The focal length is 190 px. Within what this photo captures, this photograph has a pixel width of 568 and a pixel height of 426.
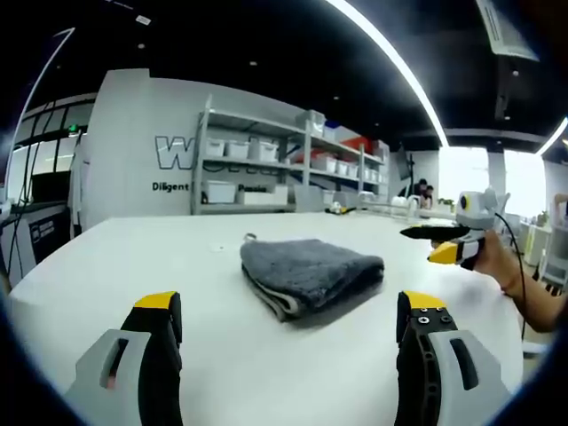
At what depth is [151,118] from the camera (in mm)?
1827

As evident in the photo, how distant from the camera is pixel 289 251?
11.00 inches

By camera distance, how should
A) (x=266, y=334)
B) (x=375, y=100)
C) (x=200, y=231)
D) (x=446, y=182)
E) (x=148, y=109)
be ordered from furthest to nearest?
(x=446, y=182), (x=375, y=100), (x=148, y=109), (x=200, y=231), (x=266, y=334)

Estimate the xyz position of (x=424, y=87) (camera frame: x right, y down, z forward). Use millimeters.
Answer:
(2504, -2290, 2172)

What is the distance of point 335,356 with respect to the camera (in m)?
0.132

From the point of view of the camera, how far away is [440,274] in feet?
0.926

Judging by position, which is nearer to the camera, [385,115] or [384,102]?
[384,102]

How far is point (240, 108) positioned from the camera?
8.679 feet

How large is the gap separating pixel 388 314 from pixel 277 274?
155mm

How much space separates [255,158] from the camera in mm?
2331

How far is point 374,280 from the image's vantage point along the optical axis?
0.254 metres

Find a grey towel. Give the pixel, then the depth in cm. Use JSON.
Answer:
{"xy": [306, 273], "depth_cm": 21.3}

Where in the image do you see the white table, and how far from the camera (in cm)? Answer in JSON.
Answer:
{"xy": [134, 257], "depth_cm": 29.1}

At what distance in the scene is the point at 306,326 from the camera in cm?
18.1

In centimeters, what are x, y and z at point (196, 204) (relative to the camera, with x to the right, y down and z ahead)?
(-100.3, -8.7, 189.9)

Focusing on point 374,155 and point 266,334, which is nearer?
point 266,334

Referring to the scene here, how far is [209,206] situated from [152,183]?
0.948m

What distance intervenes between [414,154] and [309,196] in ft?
16.939

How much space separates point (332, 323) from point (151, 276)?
284 millimetres
